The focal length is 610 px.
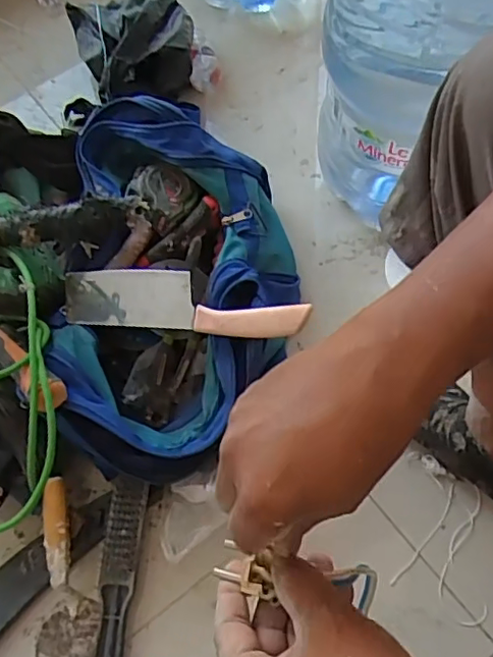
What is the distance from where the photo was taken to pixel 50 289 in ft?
2.302

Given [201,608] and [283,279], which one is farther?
[283,279]

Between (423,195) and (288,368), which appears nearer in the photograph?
(288,368)

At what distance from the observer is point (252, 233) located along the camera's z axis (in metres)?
0.712

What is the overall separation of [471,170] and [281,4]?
0.796m

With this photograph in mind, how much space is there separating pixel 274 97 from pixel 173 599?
0.753 m

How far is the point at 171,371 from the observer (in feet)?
2.366

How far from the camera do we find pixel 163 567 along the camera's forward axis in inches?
25.54

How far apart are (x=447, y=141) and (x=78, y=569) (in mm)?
556

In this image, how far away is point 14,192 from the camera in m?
0.769

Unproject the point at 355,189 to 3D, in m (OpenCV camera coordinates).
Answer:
(0.142, -0.179, 0.783)

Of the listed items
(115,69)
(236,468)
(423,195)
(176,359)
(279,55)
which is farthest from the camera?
(279,55)

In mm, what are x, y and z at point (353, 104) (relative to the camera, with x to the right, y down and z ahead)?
(116, -241, 649)

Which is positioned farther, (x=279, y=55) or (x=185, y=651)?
(x=279, y=55)

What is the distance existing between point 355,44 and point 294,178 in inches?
12.49

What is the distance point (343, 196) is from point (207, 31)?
403mm

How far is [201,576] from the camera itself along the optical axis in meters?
0.637

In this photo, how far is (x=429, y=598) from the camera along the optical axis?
2.058 feet

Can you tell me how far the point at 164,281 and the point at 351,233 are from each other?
1.085 feet

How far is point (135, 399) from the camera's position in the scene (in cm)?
70.0

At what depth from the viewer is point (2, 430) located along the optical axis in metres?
0.634

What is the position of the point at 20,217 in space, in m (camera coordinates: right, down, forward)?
(-0.243, -0.120, 0.648)

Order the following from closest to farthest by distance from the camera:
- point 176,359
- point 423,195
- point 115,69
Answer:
point 423,195 → point 176,359 → point 115,69
